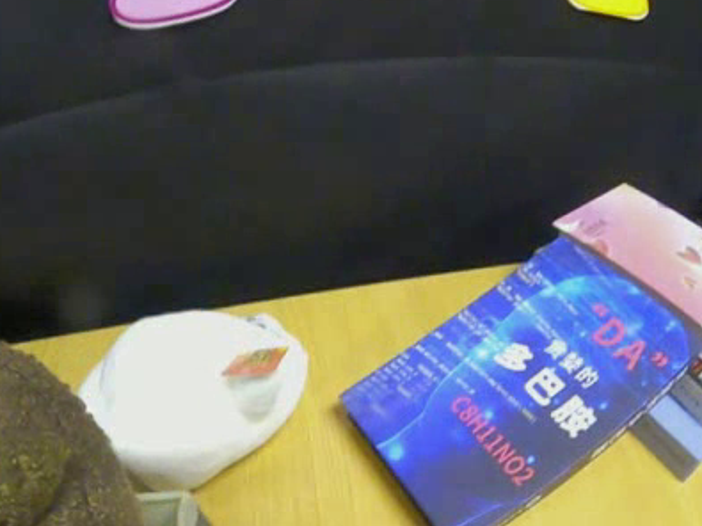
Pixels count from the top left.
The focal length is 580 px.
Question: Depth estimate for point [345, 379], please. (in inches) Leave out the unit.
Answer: 21.0

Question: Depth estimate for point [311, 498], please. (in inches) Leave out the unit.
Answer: 16.6

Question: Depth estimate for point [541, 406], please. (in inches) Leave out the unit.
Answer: 16.3

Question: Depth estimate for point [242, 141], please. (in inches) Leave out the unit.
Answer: 23.3

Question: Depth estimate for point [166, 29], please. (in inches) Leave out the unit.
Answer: 19.6

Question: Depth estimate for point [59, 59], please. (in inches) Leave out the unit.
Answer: 18.9

